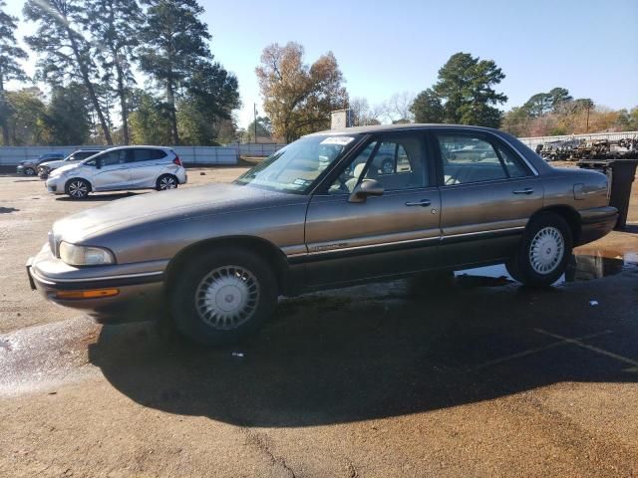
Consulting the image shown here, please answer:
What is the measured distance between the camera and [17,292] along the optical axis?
546cm

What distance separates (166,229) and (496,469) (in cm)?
258

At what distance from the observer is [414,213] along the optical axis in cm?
429

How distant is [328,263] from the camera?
4023mm

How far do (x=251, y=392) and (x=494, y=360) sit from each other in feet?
5.82

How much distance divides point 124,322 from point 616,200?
8185 millimetres

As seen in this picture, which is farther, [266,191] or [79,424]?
[266,191]

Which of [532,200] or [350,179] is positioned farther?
[532,200]

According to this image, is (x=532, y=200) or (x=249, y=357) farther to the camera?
(x=532, y=200)

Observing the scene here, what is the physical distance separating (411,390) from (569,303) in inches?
99.5

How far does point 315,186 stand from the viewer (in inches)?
158

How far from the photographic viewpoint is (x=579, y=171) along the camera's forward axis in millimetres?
5305

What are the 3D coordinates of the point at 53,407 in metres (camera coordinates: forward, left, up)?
(3.00, 1.65, -1.05)

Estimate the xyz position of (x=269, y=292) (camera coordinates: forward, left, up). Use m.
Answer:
(3.90, 0.40, -0.43)

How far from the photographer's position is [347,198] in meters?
4.03

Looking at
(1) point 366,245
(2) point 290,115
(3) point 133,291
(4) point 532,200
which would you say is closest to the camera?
(3) point 133,291

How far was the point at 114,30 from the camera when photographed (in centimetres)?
4516

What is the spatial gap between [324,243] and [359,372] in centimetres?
110

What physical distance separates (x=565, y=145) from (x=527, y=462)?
3956cm

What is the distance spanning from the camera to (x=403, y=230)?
168 inches

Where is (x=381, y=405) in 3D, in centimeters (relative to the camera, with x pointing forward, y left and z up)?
(296, -38, -102)

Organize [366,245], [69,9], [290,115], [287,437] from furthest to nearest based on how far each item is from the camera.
1. [290,115]
2. [69,9]
3. [366,245]
4. [287,437]

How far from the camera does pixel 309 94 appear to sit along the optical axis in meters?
57.2
